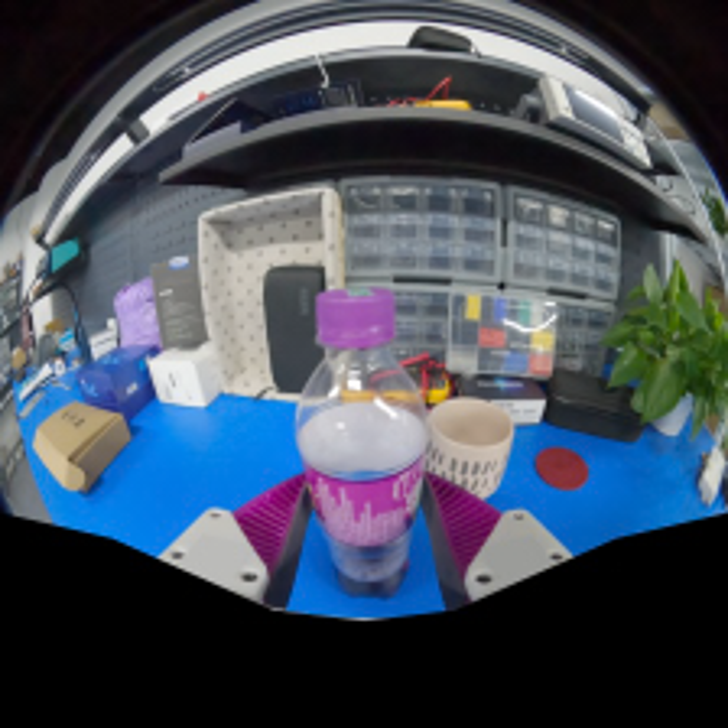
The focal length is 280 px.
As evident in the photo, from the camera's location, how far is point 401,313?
494 mm

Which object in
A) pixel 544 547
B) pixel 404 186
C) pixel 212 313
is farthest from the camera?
pixel 212 313

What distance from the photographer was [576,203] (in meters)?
0.341

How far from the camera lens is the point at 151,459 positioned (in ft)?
1.069

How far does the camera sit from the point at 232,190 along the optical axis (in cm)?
59.3

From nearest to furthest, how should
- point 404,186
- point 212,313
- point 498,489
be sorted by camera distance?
point 498,489 → point 404,186 → point 212,313

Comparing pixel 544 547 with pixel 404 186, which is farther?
pixel 404 186

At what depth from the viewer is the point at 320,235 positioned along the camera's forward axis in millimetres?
442

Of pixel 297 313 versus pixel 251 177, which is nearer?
pixel 297 313

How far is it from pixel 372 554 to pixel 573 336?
1.771ft

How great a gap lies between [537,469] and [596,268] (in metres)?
0.400

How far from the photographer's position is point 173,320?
0.496 m

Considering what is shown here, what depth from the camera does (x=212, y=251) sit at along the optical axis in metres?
0.433

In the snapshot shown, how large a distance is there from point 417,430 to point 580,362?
21.82 inches

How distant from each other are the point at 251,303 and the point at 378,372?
0.481m

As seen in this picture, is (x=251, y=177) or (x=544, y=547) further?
(x=251, y=177)

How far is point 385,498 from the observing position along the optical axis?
11.0cm

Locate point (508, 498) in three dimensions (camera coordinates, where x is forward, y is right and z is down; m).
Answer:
(0.271, 0.167, 0.158)

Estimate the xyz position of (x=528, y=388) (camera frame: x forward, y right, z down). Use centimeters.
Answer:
(40.1, 26.1, 4.1)

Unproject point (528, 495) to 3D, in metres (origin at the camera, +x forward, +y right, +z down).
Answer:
(0.269, 0.194, 0.157)

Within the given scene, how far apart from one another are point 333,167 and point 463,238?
0.352 meters

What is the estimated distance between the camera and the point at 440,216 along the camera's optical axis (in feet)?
1.355

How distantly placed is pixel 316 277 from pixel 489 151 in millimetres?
380
